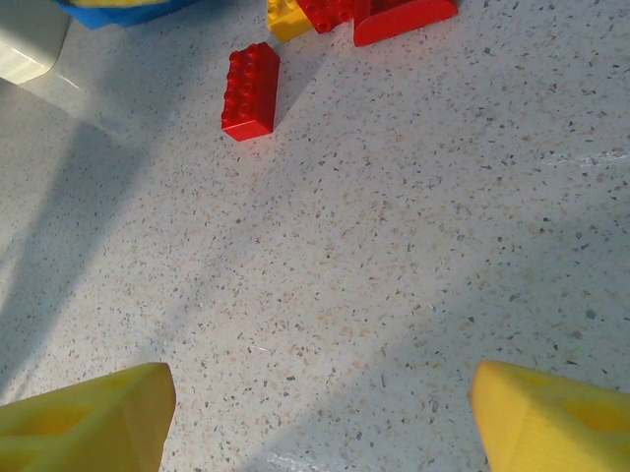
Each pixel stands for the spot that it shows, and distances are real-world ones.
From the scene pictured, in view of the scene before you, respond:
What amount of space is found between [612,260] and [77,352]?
0.371 meters

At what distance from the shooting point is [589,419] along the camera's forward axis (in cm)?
7.1

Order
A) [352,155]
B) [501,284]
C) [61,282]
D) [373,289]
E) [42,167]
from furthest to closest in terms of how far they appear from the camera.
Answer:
[42,167]
[61,282]
[352,155]
[373,289]
[501,284]

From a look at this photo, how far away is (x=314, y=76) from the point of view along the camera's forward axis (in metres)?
0.265

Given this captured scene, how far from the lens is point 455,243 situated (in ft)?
0.628

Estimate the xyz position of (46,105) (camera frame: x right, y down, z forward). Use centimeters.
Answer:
(-33.5, -16.7, 47.4)

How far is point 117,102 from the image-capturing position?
388 mm

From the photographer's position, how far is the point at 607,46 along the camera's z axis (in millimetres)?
179

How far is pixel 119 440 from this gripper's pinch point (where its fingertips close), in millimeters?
44

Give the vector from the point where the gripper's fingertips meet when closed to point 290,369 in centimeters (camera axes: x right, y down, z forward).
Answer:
(-1.6, 3.9, 12.6)

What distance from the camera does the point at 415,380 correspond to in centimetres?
18.4

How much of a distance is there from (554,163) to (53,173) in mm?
468

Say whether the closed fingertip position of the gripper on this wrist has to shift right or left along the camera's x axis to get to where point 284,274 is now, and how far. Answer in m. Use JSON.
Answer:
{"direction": "left", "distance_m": 0.021}

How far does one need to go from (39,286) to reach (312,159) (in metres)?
0.314

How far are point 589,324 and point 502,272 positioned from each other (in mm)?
38

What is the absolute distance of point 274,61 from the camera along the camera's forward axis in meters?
0.279

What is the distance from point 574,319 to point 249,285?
17.5 cm

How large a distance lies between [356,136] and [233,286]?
12.4 centimetres

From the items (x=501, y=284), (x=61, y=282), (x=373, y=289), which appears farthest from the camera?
(x=61, y=282)

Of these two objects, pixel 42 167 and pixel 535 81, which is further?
pixel 42 167

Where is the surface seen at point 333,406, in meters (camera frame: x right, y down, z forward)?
(0.009, 0.087, 0.201)

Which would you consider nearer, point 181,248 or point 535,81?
point 535,81

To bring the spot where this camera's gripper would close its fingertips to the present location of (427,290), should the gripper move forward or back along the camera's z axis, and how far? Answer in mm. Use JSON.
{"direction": "forward", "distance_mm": 99}

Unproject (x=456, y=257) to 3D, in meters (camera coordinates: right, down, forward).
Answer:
(0.069, 0.008, 0.189)

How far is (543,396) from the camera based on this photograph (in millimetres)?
71

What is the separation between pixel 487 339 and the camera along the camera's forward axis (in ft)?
0.570

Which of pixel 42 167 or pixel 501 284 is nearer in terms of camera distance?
pixel 501 284
